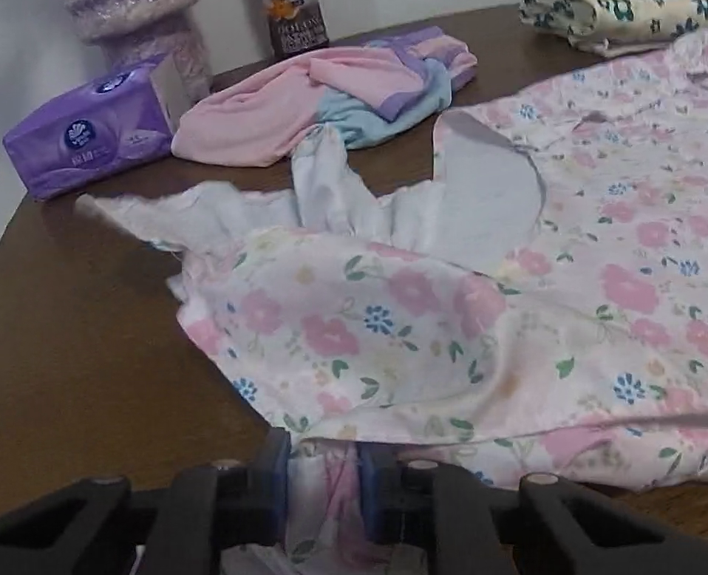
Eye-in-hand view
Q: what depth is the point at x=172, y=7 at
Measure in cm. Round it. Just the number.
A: 46
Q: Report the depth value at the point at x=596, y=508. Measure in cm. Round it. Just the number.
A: 8
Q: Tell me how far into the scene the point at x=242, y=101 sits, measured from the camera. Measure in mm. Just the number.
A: 380
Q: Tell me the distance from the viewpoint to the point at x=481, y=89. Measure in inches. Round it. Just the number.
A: 15
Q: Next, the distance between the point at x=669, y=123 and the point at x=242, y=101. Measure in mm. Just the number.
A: 292
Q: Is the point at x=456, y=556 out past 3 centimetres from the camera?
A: Yes
